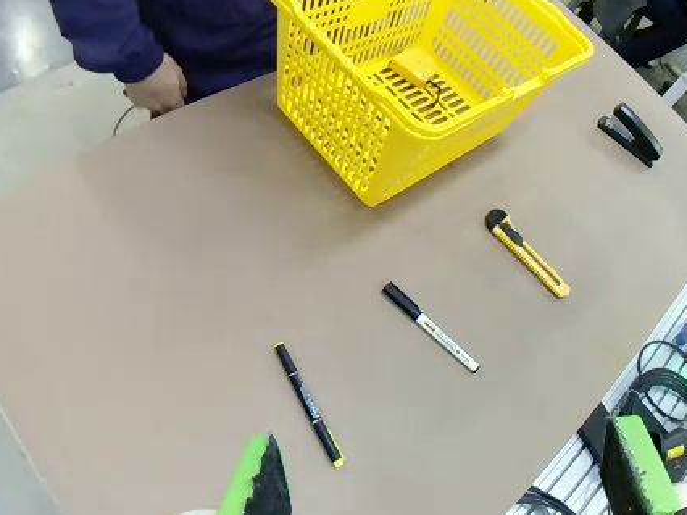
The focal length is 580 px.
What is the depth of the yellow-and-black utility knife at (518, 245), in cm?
74.4
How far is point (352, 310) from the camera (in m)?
0.62
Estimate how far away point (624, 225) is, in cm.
84.8
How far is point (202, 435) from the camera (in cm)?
50.2
